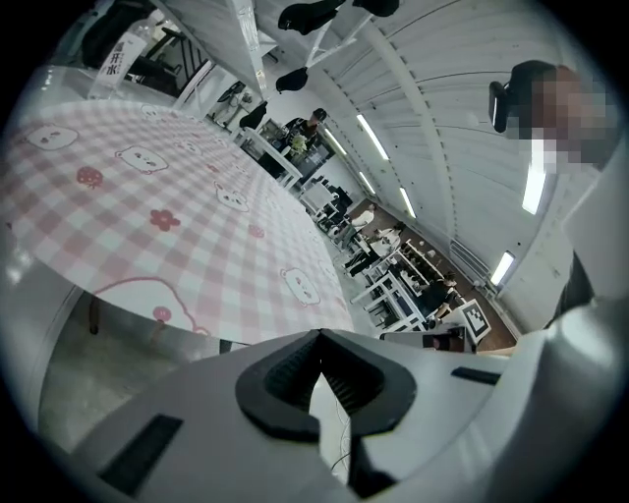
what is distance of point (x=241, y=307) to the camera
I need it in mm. 134 millimeters.
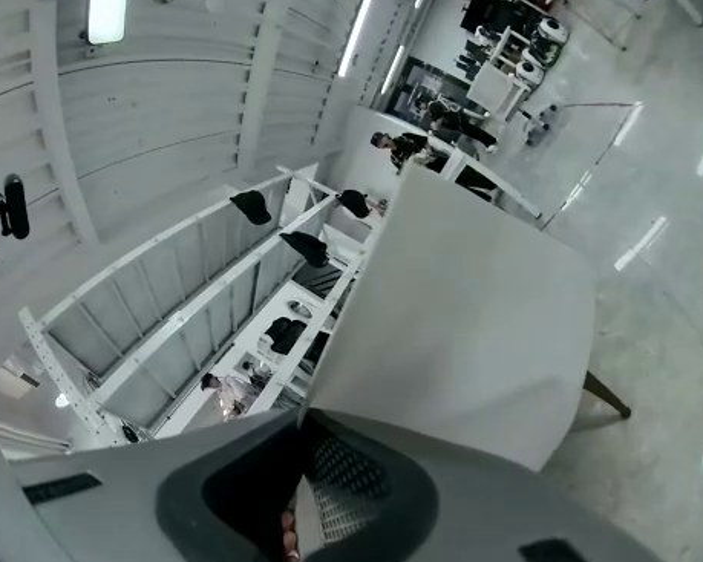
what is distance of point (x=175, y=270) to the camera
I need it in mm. 1029 millimeters.
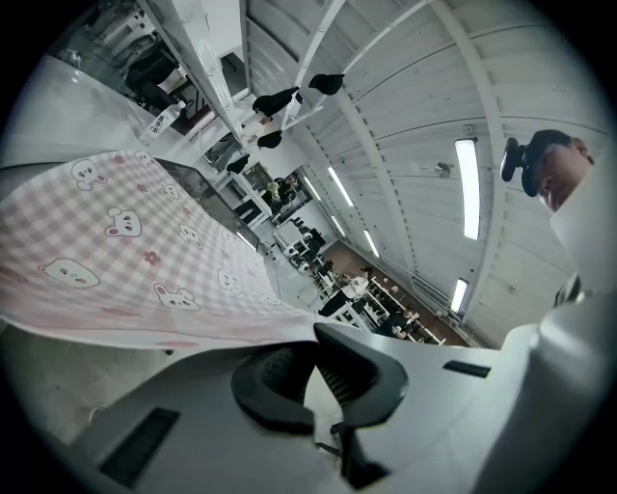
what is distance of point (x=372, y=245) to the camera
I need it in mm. 3983 millimeters.
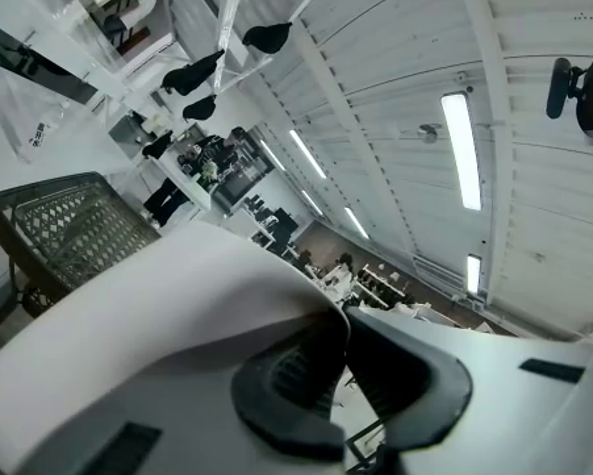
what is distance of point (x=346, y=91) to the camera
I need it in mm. 2041 millimeters.
